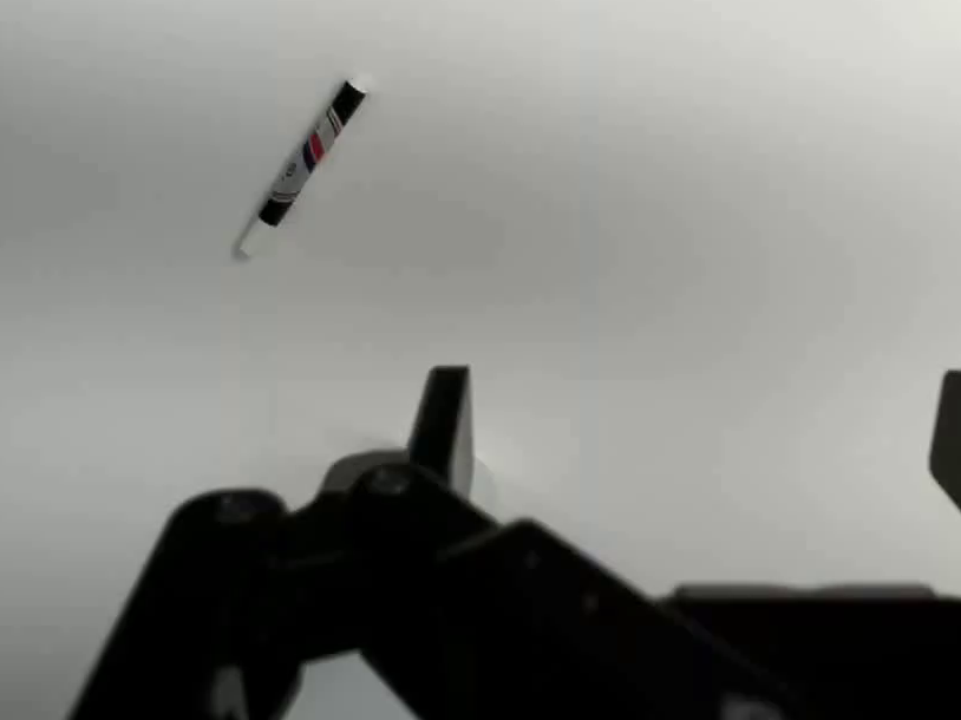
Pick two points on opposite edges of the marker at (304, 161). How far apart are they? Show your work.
True span ≈ 15.2 cm
Endpoints: (242, 254), (361, 78)
Apparent span = sqrt((361 - 242)^2 + (254 - 78)^2) = 212 px
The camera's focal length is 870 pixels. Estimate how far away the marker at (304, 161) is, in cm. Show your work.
Distance from the camera = focal length * true span / apparent span = 870 * 15.2 / 212 = 62.4 cm
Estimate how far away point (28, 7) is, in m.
0.586
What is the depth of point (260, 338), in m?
0.631
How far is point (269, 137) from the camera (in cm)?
59.2
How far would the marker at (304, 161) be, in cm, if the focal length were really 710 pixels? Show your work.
Distance from the camera = focal length * true span / apparent span = 710 * 15.2 / 212 = 50.9 cm
